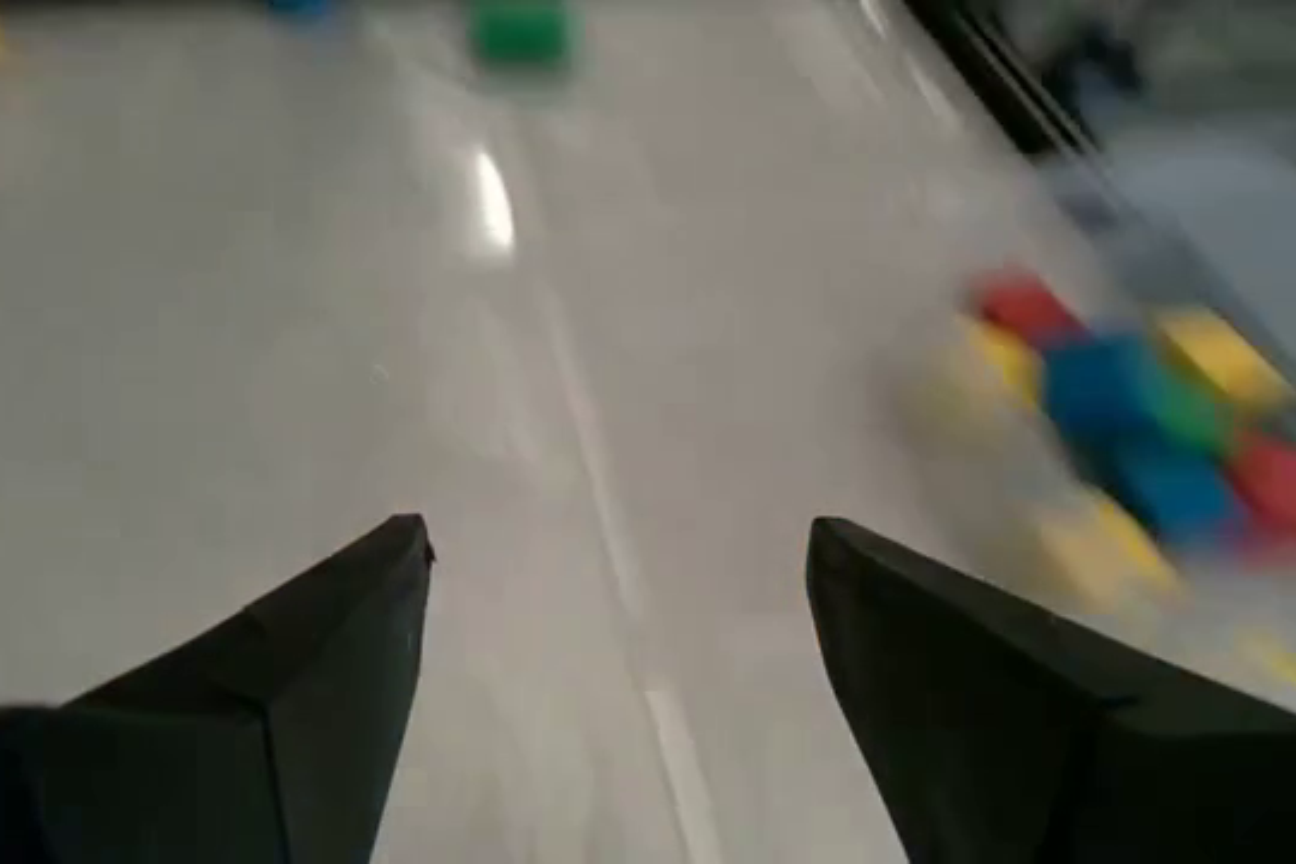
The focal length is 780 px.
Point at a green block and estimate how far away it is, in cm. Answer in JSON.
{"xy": [507, 39], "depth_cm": 42.1}
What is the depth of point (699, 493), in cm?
29.5
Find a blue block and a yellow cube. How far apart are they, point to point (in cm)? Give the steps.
Blue block: at (1170, 483), depth ≈ 26.0 cm
Yellow cube: at (1206, 344), depth ≈ 29.4 cm
Offset in the image plane ≈ 6.6 cm
Depth offset = 29.4 − 26.0 = 3.4 cm
Straight-line distance = √(offset in the image plane² + depth offset²) = √(6.6² + 3.4²) = 7.4 cm
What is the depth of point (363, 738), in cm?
7.9
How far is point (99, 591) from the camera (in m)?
0.265
